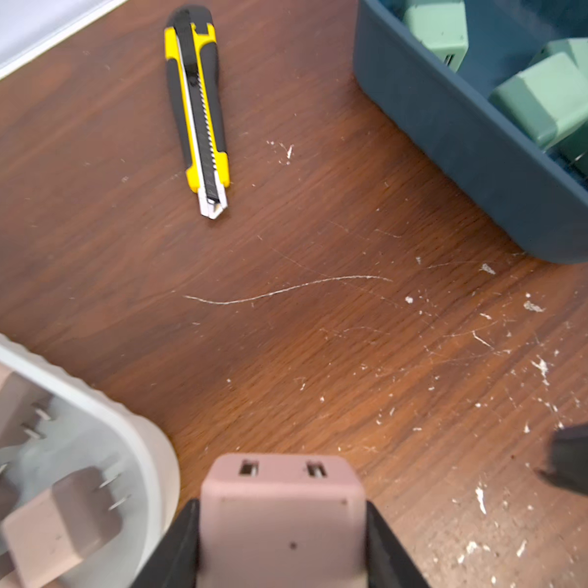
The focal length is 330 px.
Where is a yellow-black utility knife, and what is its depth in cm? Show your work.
Pixel: (191, 52)
Endpoints: (173, 114), (221, 110)
Apparent size = √((221 - 173)² + (114 - 110)²) = 48 px
Real size ≈ 3.5 cm
Distance from the camera = focal length · real size / apparent size = 330 · 3.5 / 48 = 24.1 cm
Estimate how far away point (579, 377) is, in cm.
20.9
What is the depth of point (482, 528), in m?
0.193
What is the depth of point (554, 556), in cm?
18.9
